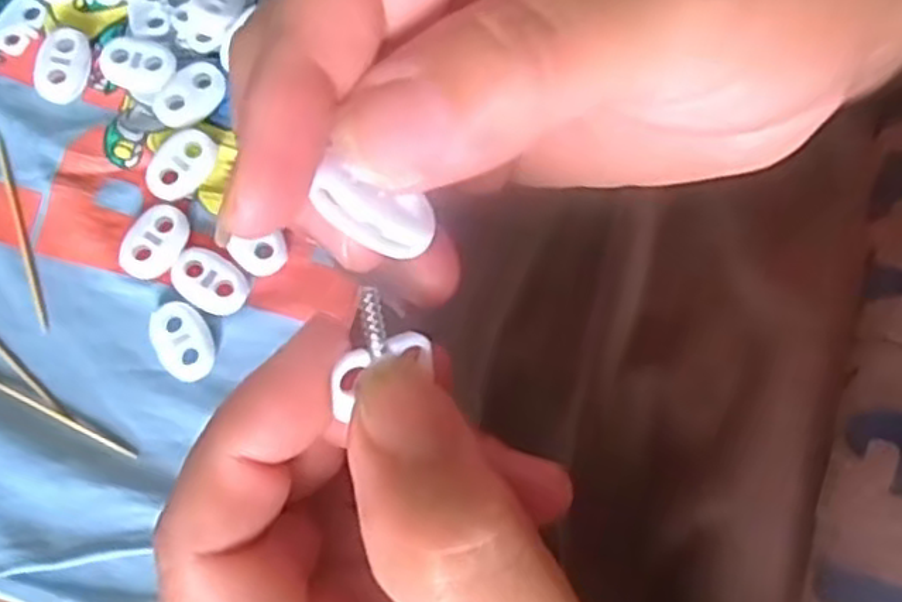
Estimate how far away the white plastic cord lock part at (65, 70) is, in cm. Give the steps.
Edge pixels: (62, 27), (62, 104)
Physical span ≈ 2.3 cm
Apparent span = 104 - 27 = 77 px
Focal length ≈ 880 px
Depth = focal length * physical span / apparent span = 880 * 2.3 / 77 = 26.3 cm
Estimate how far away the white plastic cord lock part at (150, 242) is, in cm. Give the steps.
Edge pixels: (177, 207), (130, 275)
Physical span ≈ 2.3 cm
Apparent span = sqrt((177 - 130)^2 + (275 - 207)^2) = 83 px
Depth = focal length * physical span / apparent span = 880 * 2.3 / 83 = 24.4 cm
